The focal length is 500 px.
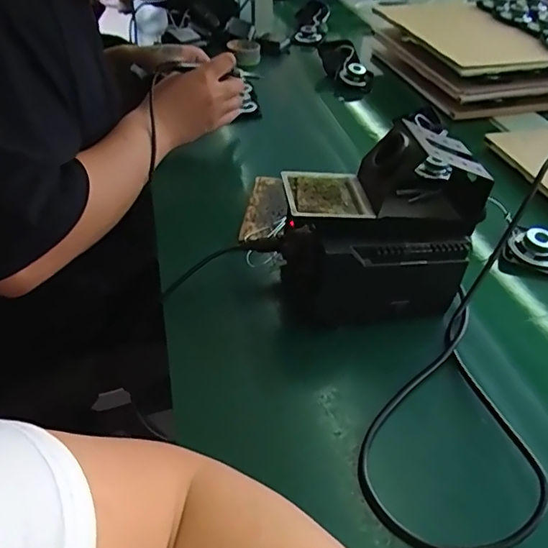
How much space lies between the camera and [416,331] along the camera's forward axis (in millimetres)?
458

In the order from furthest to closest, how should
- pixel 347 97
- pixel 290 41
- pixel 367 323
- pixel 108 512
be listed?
1. pixel 290 41
2. pixel 347 97
3. pixel 367 323
4. pixel 108 512

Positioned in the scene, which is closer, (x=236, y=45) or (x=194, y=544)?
(x=194, y=544)

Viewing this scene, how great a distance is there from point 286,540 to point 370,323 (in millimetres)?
240

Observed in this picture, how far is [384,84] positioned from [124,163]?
27.22 inches

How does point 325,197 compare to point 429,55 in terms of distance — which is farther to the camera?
point 429,55

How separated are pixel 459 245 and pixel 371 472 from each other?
20.3cm

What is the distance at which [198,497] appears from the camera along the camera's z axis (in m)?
0.262

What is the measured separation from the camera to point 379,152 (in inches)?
16.68

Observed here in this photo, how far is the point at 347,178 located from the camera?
45.7cm

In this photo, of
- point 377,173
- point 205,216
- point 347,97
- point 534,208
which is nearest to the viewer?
point 377,173

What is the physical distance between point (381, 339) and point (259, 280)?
14.1 centimetres

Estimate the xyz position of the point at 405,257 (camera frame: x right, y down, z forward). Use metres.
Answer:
(0.111, -0.014, 0.422)

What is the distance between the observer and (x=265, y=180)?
643mm

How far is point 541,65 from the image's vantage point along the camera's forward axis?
0.786 meters

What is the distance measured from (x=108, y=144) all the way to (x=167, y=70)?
0.145 meters

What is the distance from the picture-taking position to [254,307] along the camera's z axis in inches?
19.65

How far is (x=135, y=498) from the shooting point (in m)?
0.250

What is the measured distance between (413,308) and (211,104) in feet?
1.222

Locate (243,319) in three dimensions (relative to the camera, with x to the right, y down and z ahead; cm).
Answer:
(-3.0, 4.5, 49.2)

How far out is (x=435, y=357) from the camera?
1.417ft

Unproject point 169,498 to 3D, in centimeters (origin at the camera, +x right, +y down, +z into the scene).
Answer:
(-5.4, 11.5, 25.7)

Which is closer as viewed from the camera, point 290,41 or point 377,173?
point 377,173
